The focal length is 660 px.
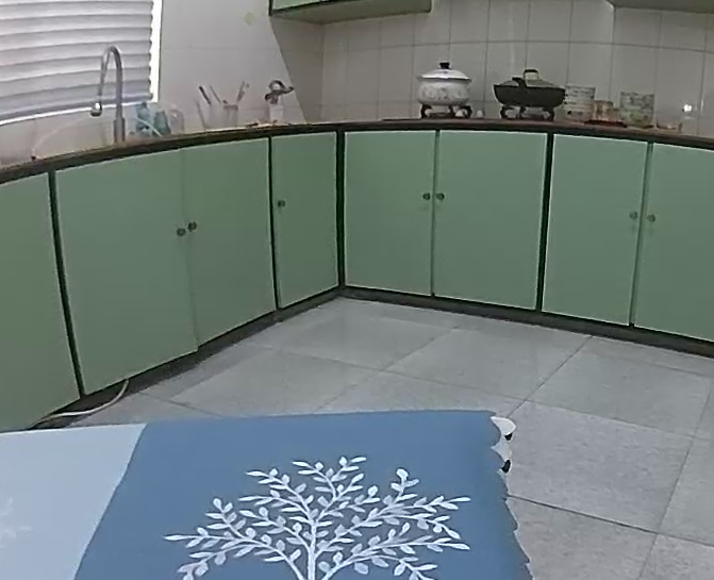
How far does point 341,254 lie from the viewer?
288.2 cm

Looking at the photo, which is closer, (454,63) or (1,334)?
(1,334)

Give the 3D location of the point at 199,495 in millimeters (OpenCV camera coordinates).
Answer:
(-125, 147, 471)

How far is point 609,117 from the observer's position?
224.4cm

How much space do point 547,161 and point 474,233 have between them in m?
0.41

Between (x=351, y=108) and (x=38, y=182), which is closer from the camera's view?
(x=38, y=182)

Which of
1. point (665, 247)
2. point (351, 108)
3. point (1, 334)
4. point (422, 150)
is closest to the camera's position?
point (1, 334)

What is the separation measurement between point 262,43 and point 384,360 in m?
1.77

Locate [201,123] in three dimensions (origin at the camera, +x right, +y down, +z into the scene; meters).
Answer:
(-0.701, -0.740, 2.759)

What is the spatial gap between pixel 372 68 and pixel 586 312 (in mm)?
1699

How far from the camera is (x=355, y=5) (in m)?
2.84

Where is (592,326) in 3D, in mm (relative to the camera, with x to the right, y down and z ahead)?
(856, 120, 2284)

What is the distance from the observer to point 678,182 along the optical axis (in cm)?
199.2

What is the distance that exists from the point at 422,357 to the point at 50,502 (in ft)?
5.69

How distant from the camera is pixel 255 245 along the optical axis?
244.5 cm

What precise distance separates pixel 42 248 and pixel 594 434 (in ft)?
5.29

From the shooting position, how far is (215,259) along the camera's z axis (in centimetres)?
229.1

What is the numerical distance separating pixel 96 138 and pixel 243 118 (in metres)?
0.90

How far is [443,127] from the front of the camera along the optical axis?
247.4cm

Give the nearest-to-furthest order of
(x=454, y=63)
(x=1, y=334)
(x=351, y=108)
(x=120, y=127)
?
(x=1, y=334) → (x=120, y=127) → (x=454, y=63) → (x=351, y=108)

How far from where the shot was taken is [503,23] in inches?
108.49

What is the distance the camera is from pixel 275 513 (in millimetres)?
441

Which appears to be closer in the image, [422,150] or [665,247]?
[665,247]
